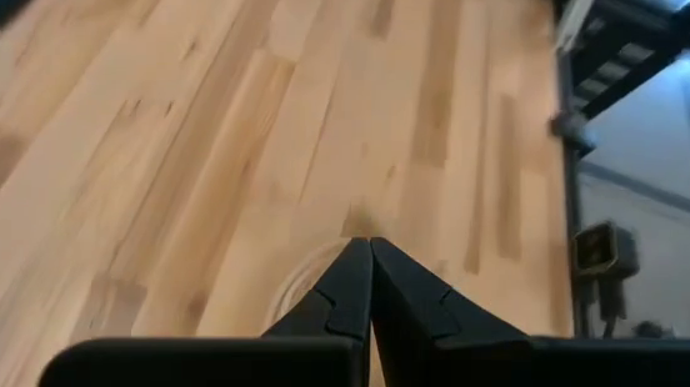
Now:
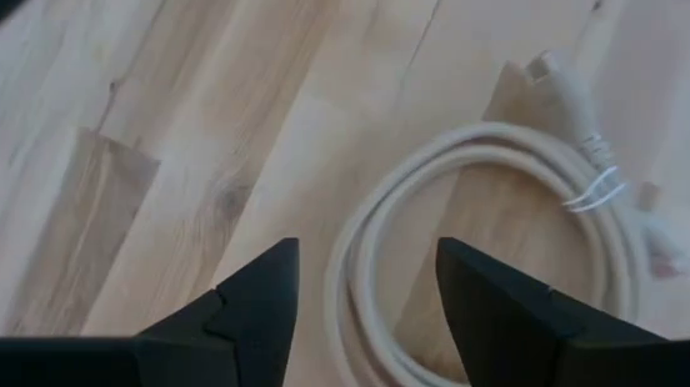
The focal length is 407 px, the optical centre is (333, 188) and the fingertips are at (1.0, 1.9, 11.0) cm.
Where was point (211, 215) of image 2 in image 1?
[183, 318]
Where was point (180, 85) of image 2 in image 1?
[160, 241]
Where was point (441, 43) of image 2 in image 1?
[312, 198]
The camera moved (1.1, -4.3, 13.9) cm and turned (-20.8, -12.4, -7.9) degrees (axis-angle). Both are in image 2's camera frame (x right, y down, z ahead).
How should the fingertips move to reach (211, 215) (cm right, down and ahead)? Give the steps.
In image 1: (183, 318)
Lens distortion: small
With the camera's turn undone = (183, 318) rotated by (20.8, 12.4, 7.9) degrees = (276, 149)
Parallax in y = 149 - 215 = -66 px
Pixels from centre = 149 - 188 = -39 px
Depth = (focal length * move down - pixels from centre * move ahead) / parallax = (407 * (-4.3) - (-39) * 13.9) / (-66) = (-1750.1 - (-542.1)) / (-66) = -1208 / (-66) = 18.3 cm
Right of the camera = (x - centre x) * depth / focal length = (211 - 333) * 18.3 / 407 = -5.5 cm
Down from the camera = (y - centre y) * depth / focal length = (215 - 188) * 18.3 / 407 = 1.2 cm
Offset = (right, down, depth) - fingertips = (-5.5, 1.2, 18.3) - (1.0, 1.9, 11.0) = (-6.5, -0.7, 7.3) cm
Is that point where the fingertips would close? no
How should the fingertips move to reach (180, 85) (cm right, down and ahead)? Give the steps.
In image 1: (160, 241)
Lens distortion: small
With the camera's turn undone = (160, 241) rotated by (20.8, 12.4, 7.9) degrees = (259, 75)
Parallax in x = 259 - 180 = 79 px
Pixels from centre = 259 - 333 = -74 px
Depth = (focal length * move right - pixels from centre * move ahead) / parallax = (407 * 1.1 - (-74) * 13.9) / 79 = (447.7 - (-1028.6)) / 79 = 1476.3 / 79 = 18.7 cm
Right of the camera = (x - centre x) * depth / focal length = (180 - 333) * 18.7 / 407 = -7.0 cm
Down from the camera = (y - centre y) * depth / focal length = (85 - 188) * 18.7 / 407 = -4.7 cm
Offset = (right, down, depth) - fingertips = (-7.0, -4.7, 18.7) - (1.0, 1.9, 11.0) = (-8.0, -6.6, 7.7) cm
Is that point where the fingertips would close? no
